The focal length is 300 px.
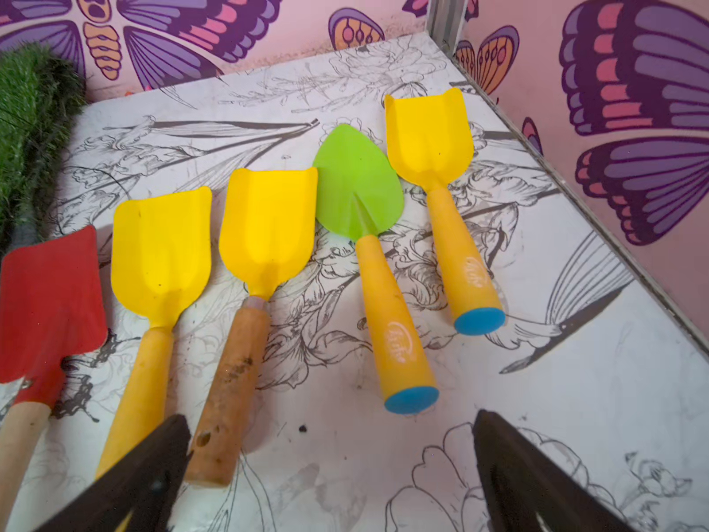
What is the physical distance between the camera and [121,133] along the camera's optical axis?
0.946 ft

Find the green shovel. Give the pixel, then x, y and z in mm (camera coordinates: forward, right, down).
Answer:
[357, 184], at (238, 1, -61)

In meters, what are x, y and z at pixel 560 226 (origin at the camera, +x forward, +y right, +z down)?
(0.221, 0.144, -0.026)

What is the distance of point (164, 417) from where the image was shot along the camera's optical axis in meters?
0.150

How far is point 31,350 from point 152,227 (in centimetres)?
9.9

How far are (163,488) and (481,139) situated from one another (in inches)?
11.73

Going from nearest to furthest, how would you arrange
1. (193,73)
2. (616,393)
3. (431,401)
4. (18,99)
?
1. (431,401)
2. (616,393)
3. (18,99)
4. (193,73)

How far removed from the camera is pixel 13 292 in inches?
7.22

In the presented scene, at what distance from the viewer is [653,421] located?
0.161 m

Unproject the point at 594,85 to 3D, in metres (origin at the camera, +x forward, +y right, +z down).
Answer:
(0.253, 0.192, -0.135)

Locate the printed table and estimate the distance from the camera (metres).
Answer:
(580,369), 0.174 metres

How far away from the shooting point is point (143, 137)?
284mm

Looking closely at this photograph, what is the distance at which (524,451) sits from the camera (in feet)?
0.259

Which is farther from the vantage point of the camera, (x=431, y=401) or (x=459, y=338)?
(x=459, y=338)

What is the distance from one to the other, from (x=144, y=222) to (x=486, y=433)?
0.782ft

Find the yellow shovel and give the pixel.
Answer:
[428, 134]

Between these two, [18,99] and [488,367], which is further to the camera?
[18,99]

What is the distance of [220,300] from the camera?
0.197 meters

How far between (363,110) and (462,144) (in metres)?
0.108

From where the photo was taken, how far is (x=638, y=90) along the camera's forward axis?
22.5 cm
